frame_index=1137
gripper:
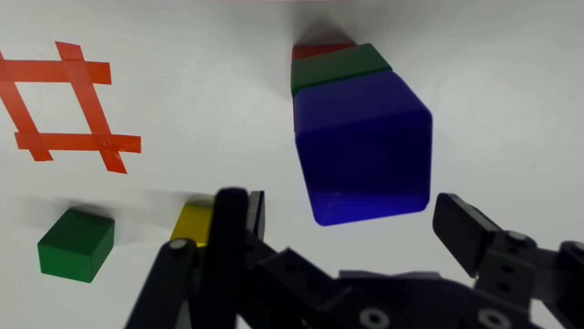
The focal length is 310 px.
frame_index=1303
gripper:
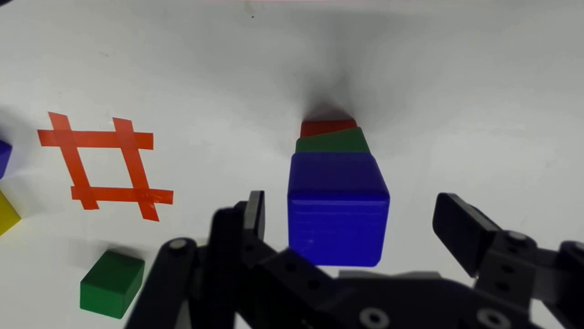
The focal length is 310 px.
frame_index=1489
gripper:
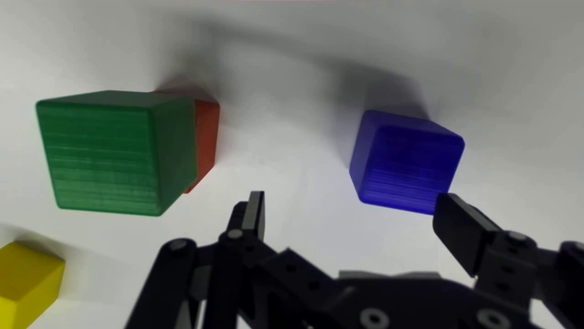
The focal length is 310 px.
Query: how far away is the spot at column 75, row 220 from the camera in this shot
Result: ~26.6 cm
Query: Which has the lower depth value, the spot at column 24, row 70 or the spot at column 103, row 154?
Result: the spot at column 103, row 154
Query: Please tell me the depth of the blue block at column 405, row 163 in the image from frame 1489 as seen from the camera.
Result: ~17.6 cm
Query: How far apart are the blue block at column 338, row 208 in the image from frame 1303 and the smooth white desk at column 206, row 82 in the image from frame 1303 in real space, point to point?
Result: ~18.6 cm
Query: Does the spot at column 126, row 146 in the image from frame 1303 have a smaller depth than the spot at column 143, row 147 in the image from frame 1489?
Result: no
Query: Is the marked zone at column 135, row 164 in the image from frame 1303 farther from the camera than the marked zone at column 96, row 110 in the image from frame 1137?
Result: yes
